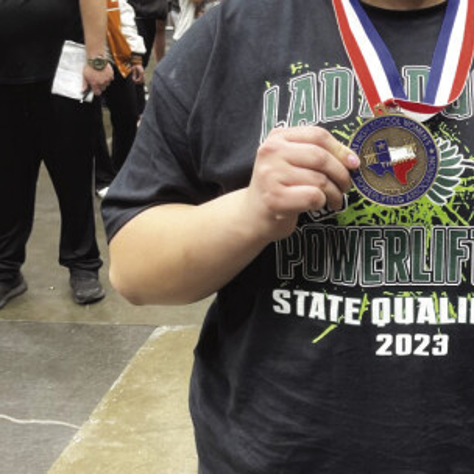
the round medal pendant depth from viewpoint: 1029 mm
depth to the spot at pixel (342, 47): 1075 mm
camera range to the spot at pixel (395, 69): 1062 mm
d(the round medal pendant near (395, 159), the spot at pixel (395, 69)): 83 mm
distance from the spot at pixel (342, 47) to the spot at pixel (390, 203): 142 mm
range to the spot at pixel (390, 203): 1038 mm
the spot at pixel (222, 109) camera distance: 1080 mm
